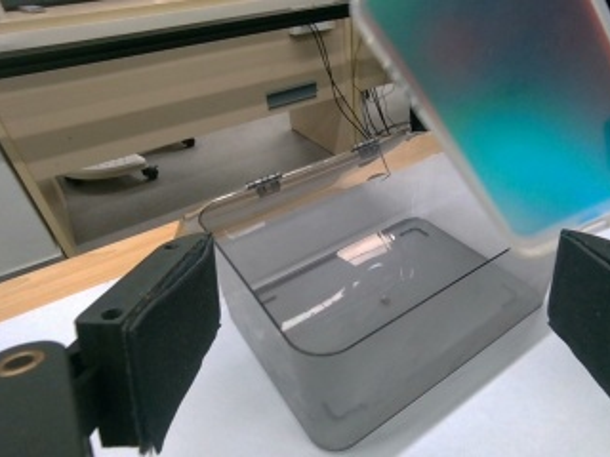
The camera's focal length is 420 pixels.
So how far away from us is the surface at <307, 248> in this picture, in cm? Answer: 40.6
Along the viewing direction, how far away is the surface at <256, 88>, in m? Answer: 1.469
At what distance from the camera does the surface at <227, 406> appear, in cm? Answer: 28.6
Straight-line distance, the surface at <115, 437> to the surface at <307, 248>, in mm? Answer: 341
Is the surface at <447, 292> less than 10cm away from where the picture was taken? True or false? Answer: False
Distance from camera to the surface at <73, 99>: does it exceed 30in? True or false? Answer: True
